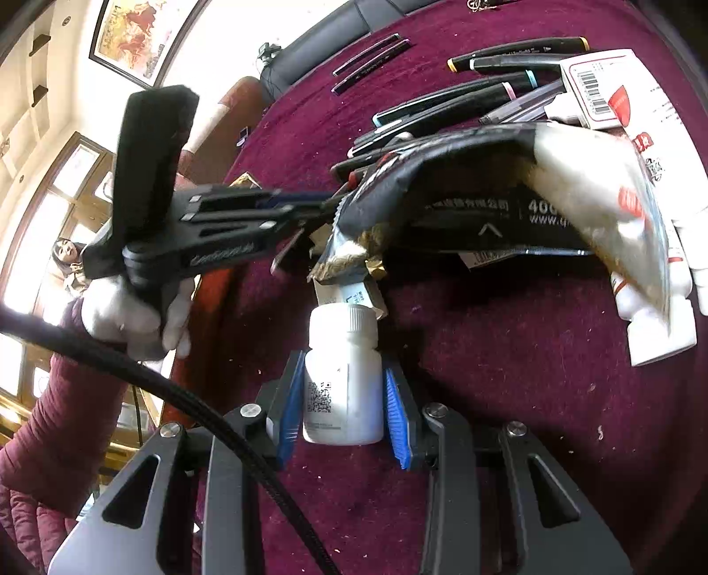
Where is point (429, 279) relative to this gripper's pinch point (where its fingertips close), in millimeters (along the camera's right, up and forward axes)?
(45, 43, 7)

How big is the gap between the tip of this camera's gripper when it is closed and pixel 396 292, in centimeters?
5.0

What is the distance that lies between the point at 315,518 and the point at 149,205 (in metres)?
0.199

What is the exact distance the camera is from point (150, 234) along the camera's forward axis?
0.116 meters

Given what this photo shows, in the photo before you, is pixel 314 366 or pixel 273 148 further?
pixel 273 148

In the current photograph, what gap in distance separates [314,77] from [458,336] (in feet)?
2.139

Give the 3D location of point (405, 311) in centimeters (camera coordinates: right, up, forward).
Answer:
(3.4, -1.0, 13.9)

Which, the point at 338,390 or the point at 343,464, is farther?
the point at 343,464

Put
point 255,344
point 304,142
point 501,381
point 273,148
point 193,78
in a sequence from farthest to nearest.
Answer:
point 193,78 > point 273,148 > point 304,142 > point 255,344 > point 501,381

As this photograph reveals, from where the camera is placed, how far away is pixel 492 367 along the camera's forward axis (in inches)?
3.87

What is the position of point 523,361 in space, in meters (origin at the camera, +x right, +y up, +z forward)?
(0.074, -0.028, 0.090)

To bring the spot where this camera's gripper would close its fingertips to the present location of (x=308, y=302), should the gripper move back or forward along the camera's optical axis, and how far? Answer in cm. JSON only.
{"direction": "forward", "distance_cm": 6.3}

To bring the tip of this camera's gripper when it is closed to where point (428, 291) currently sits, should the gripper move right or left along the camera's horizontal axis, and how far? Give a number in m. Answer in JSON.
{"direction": "right", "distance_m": 0.043}

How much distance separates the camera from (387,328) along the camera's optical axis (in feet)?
0.467

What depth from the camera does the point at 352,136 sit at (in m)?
0.250

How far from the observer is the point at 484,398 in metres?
0.095

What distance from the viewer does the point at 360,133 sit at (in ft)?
0.791

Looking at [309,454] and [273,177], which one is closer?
[309,454]

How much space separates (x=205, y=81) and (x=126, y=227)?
86.36 inches

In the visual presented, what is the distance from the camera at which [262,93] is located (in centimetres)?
136.8

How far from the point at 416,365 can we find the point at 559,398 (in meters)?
0.070

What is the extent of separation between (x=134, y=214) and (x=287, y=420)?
11.6 cm

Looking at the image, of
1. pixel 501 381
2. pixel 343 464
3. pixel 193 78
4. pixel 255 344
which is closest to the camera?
pixel 501 381

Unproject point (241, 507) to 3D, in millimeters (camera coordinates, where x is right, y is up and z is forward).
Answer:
(-23, -49, 45)

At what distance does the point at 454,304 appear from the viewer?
122 mm

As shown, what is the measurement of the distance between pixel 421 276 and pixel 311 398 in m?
0.084

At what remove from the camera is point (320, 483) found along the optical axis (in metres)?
0.129
